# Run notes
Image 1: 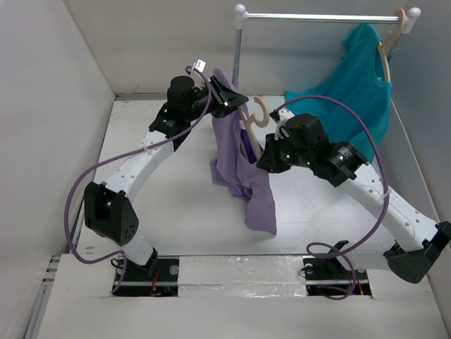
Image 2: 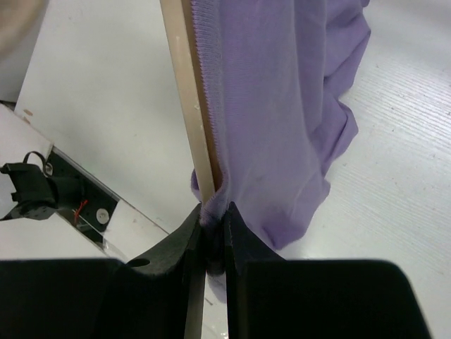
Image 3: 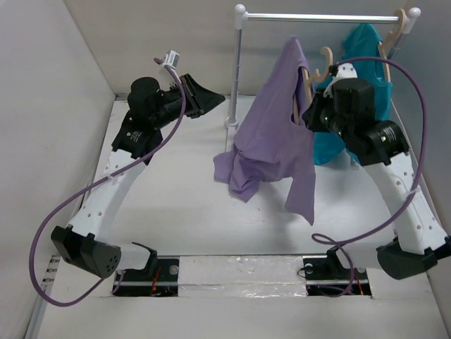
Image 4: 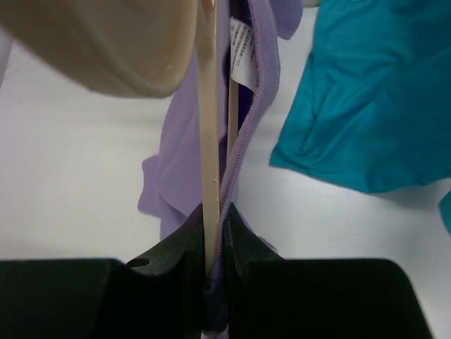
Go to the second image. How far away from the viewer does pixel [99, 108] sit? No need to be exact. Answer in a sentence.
The photo places pixel [99, 108] at a depth of 53 cm.
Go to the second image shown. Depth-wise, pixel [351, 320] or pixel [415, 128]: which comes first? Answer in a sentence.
In the depth comparison of pixel [351, 320] and pixel [415, 128], the closer one is pixel [351, 320].
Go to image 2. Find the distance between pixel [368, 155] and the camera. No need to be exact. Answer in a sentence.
Along the camera's viewing axis, pixel [368, 155] is 36 cm out.
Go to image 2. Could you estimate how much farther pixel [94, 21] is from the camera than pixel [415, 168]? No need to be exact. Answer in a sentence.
The difference in camera distance, pixel [94, 21] minus pixel [415, 168], is 18 cm.
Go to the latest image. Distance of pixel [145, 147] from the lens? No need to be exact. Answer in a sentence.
Pixel [145, 147] lies at roughly 59 cm from the camera.
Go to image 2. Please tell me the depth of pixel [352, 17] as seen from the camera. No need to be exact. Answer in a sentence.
From the look of it, pixel [352, 17] is 34 cm from the camera.
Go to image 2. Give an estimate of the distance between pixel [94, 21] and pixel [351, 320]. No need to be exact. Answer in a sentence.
The distance separating pixel [94, 21] and pixel [351, 320] is roughly 64 cm.
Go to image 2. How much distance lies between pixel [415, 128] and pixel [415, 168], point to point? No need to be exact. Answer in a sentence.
Between pixel [415, 128] and pixel [415, 168], the distance is 5 cm.
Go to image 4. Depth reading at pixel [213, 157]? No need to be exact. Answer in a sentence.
The depth at pixel [213, 157] is 12 cm.
